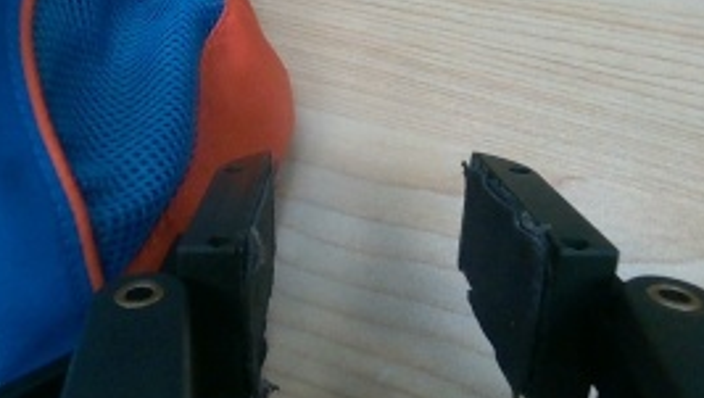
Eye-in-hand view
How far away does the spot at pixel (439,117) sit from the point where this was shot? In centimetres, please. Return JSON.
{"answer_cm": 17.6}
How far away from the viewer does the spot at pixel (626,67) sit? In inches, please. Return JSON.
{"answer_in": 7.4}
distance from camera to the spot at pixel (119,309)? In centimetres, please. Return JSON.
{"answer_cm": 6.5}
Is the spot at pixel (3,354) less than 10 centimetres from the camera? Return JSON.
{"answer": true}
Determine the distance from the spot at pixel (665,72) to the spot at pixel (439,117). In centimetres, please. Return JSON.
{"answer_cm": 7.7}
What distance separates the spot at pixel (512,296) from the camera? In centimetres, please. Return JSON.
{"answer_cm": 8.4}
